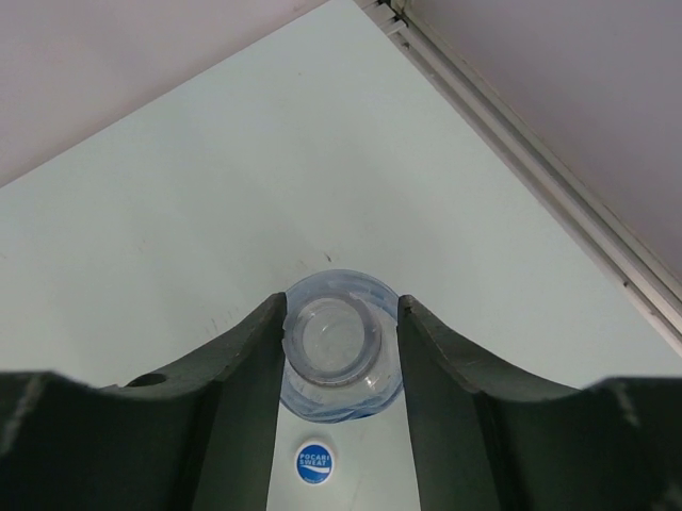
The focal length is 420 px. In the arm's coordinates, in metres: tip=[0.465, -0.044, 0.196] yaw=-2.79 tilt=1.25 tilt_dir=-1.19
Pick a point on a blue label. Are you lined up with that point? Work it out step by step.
Blue label: at (313, 463)
Where the gripper would land, going straight down: (344, 309)
Gap right in the picture ≈ -0.040 m
Gap up in the picture ≈ -0.069 m
Picture right, in the arm's axes = (cos(yaw), sin(yaw)) = (cos(-2.79), sin(-2.79)) = (-0.939, -0.344)
Picture up, in the arm's axes = (-sin(yaw), cos(yaw)) = (0.344, -0.939)
Move = gap right × picture right + gap up × picture up = -0.040 × (-0.939, -0.344) + (-0.069) × (0.344, -0.939) = (0.014, 0.079) m
New position = tip + move = (0.465, -0.044) + (0.014, 0.079) = (0.479, 0.035) m
Distance to move = √(0.014² + 0.079²) = 0.080 m
Lined up (within 0.02 m)? 0.080 ≥ 0.02, so no
